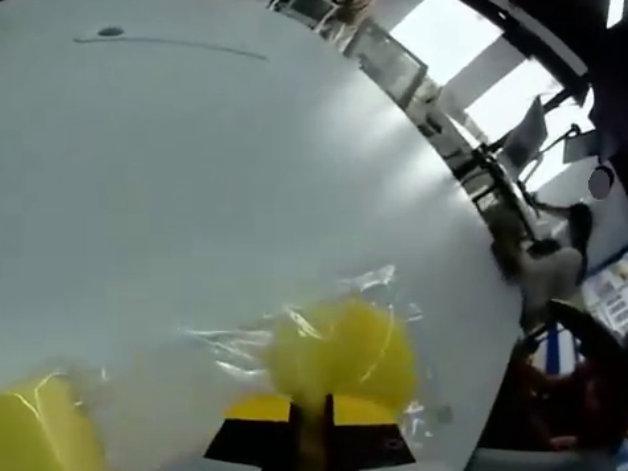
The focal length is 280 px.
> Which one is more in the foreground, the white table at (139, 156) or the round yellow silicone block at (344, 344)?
The round yellow silicone block.
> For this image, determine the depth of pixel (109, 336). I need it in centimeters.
About 9.6cm.
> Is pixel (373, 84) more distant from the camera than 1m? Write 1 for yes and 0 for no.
0
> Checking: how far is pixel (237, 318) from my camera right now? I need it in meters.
About 0.141m.
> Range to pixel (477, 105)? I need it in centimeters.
About 305.9cm.
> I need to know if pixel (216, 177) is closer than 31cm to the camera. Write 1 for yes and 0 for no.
1
